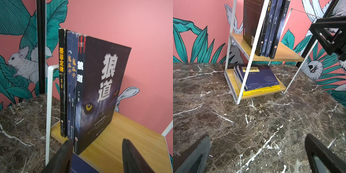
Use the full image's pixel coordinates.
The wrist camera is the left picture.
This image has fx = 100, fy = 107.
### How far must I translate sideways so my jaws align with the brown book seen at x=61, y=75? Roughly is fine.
Should be 0.06 metres left.

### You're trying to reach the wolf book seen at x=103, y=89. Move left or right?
Looks like right.

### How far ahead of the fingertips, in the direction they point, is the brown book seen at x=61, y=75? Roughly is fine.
Approx. 0.11 metres.

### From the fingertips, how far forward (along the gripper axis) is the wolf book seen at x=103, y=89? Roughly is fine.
That'd be 0.12 metres.

